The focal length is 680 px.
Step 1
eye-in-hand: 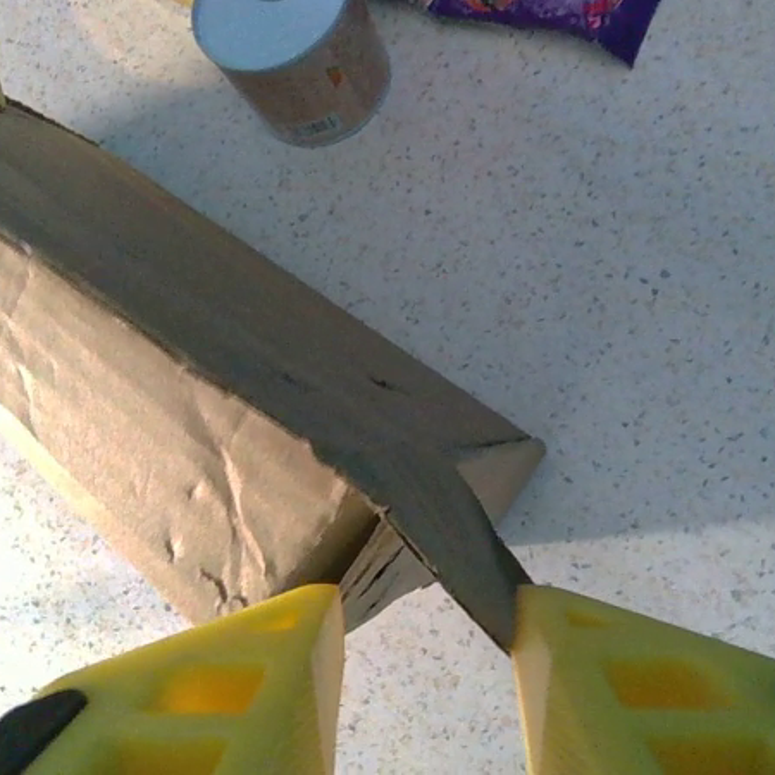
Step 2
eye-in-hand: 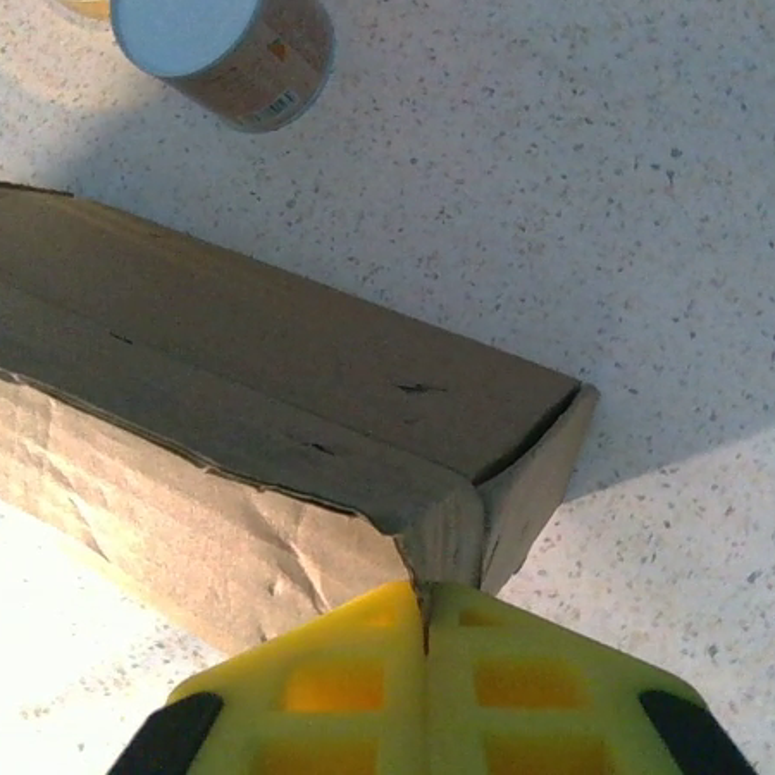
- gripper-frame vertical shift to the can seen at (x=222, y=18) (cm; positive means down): -8.0
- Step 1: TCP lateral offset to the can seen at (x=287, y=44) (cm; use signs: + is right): -5.8
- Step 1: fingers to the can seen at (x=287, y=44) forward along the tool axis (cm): 24.8
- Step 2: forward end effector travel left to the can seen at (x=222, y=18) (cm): 23.2
